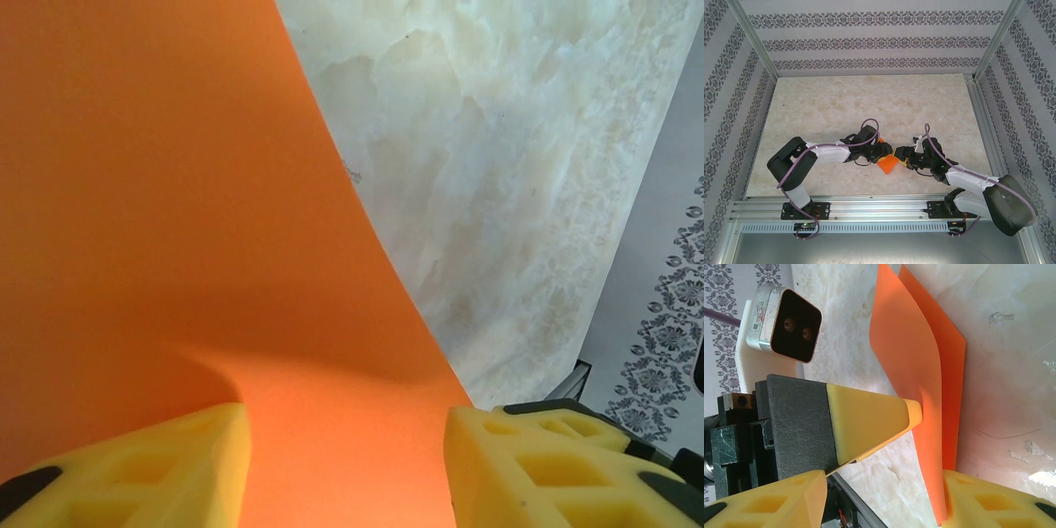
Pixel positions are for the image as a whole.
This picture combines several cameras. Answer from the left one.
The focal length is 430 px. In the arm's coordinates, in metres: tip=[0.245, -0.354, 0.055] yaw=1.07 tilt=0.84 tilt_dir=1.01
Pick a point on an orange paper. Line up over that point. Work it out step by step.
Orange paper: at (165, 198)
Going straight down, the gripper lands at: (291, 384)
Error right in the picture ≈ -0.015 m
Error up in the picture ≈ 0.049 m
Picture right, in the arm's axes = (cos(yaw), sin(yaw)) = (cos(1.07), sin(1.07)) = (0.480, 0.877)
Picture up, in the arm's axes = (-sin(yaw), cos(yaw)) = (-0.877, 0.480)
Move = error right × picture right + error up × picture up = -0.015 × (0.480, 0.877) + 0.049 × (-0.877, 0.480) = (-0.050, 0.010) m
New position = tip + move = (0.245, -0.354) + (-0.050, 0.010) = (0.195, -0.344) m
Distance to move = √((-0.050)² + 0.010²) = 0.051 m
Already lined up (within 0.02 m)? 0.051 ≥ 0.02, so no
